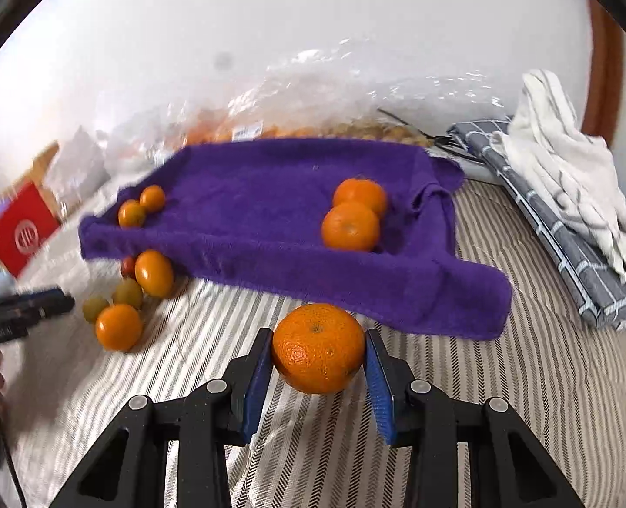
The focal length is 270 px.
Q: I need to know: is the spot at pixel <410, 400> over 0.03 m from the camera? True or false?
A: true
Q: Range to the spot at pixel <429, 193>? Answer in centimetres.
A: around 18.9 cm
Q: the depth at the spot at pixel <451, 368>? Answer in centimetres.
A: around 12.3 cm
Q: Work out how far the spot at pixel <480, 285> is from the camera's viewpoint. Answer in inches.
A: around 5.1 in
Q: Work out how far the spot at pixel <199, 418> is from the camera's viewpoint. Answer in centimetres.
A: around 5.9 cm
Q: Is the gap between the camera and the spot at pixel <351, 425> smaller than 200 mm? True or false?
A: true
